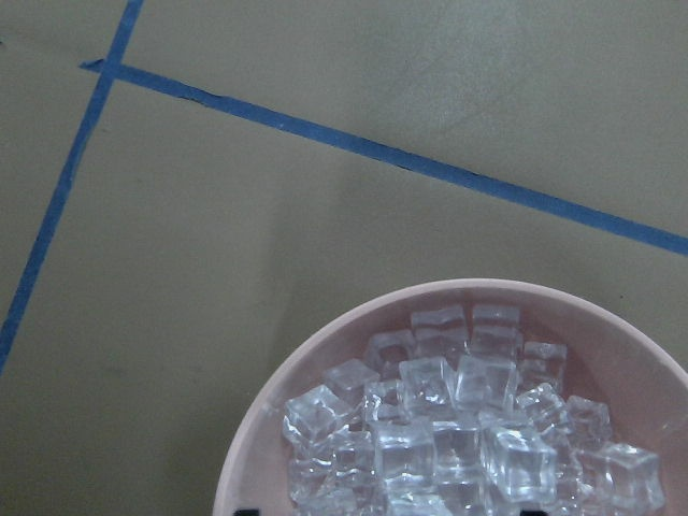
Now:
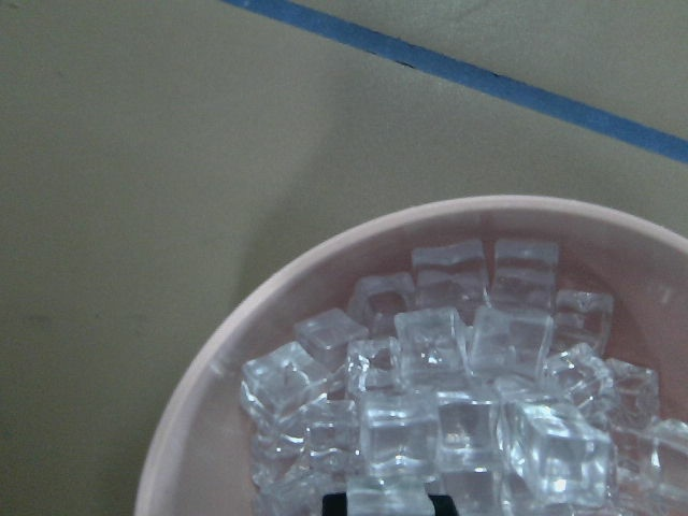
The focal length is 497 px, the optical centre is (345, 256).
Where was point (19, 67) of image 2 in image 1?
[108, 175]
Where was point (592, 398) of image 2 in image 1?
[554, 425]
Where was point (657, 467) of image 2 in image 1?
[610, 481]
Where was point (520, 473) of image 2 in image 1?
[496, 483]
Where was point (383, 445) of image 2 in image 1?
[392, 464]
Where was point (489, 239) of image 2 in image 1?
[468, 304]
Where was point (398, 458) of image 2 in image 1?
[404, 475]
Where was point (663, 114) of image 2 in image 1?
[608, 200]
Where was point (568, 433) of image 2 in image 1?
[528, 449]
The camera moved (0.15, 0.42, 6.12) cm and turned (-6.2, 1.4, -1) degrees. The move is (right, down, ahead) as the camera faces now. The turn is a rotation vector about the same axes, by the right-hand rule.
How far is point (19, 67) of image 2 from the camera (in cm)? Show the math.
Match in image 1: (108, 175)
Lens distortion: small
With the camera's turn undone = (108, 175) rotated by (6.2, -1.4, 1) degrees = (89, 113)
Disparity in x = 89 - 19 = 70 px
Pixels from centre = 89 - 345 = -256 px
Depth = (focal length · move right - pixels from centre · move ahead) / disparity = (497 · 0.15 - (-256) · 6.12) / 70 = (74.55 - (-1566.72)) / 70 = 1641.27 / 70 = 23.4 cm
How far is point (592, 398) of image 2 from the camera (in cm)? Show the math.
Match in image 1: (554, 425)
Lens distortion: small
With the camera's turn undone = (554, 425) rotated by (6.2, -1.4, 1) degrees = (531, 369)
Disparity in x = 531 - 592 = -61 px
Pixels from centre = 531 - 345 = 186 px
Depth = (focal length · move right - pixels from centre · move ahead) / disparity = (497 · 0.15 - 186 · 6.12) / (-61) = (74.55 - 1138.32) / (-61) = -1063.77 / (-61) = 17.4 cm
